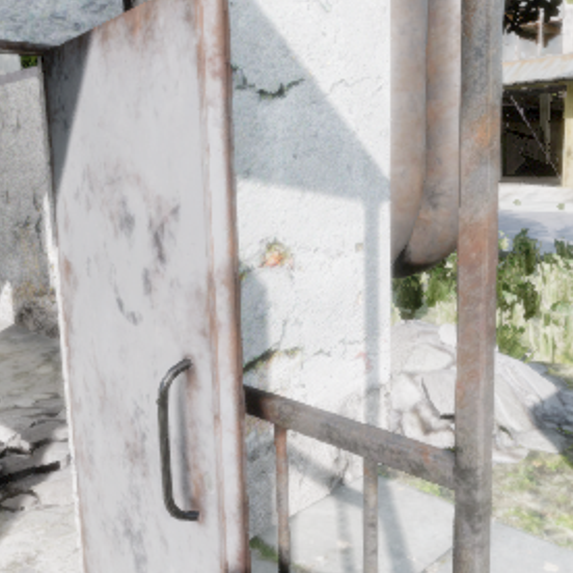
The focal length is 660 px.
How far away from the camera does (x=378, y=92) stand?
146 inches

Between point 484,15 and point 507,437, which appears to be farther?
point 507,437

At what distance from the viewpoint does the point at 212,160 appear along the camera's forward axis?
4.81 feet

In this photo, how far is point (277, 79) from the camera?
313 cm

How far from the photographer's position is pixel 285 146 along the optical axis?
10.6 feet

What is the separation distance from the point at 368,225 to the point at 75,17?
1955mm

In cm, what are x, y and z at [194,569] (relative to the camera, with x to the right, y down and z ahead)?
(-25, 76, 182)

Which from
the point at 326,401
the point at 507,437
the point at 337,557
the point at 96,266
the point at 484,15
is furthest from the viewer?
the point at 507,437

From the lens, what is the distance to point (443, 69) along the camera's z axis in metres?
5.28

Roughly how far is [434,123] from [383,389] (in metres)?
2.46

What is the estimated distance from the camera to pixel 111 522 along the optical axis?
7.76 feet

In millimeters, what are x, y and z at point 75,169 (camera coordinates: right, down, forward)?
(-701, -395, 2195)

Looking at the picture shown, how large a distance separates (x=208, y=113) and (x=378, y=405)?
292cm

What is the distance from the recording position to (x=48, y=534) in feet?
10.8

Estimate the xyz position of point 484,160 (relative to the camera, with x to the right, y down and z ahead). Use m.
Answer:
(0.46, -0.30, 1.55)

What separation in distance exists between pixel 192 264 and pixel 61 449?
286 centimetres

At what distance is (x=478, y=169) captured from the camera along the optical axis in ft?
5.11

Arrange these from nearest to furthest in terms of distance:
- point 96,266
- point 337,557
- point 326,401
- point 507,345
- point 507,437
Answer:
point 96,266 < point 337,557 < point 326,401 < point 507,437 < point 507,345

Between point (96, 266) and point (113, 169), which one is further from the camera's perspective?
point (96, 266)

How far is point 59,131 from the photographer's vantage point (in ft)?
7.50

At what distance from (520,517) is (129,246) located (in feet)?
8.72

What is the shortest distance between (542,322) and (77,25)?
5.41 meters

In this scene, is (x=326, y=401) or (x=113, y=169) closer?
(x=113, y=169)
